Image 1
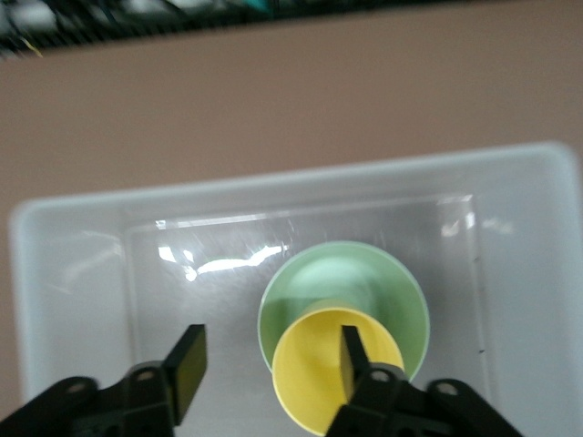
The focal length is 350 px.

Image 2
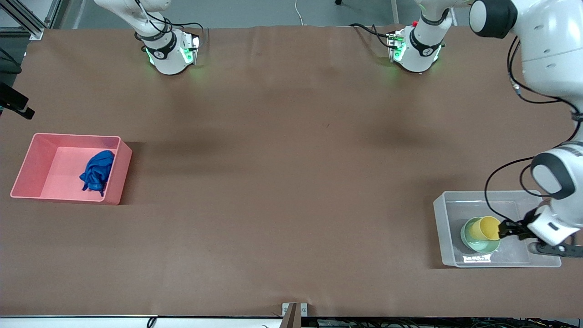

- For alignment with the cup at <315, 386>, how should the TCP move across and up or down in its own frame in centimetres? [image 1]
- 2.5 centimeters right, 5.9 centimeters down
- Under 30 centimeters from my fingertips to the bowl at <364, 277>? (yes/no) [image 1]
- yes
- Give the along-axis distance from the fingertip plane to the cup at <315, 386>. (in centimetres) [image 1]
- 7.6 centimeters
